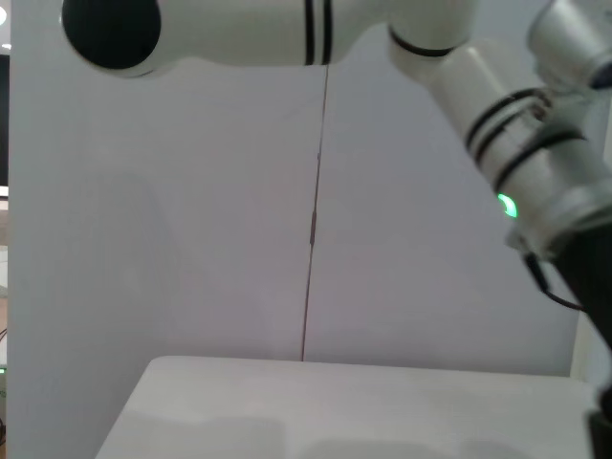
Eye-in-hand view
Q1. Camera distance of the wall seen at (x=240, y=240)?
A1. Its depth is about 688 mm.

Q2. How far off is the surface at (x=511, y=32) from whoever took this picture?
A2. Looks like 683 mm.

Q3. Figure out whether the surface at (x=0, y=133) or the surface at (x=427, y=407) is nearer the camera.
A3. The surface at (x=427, y=407) is closer to the camera.

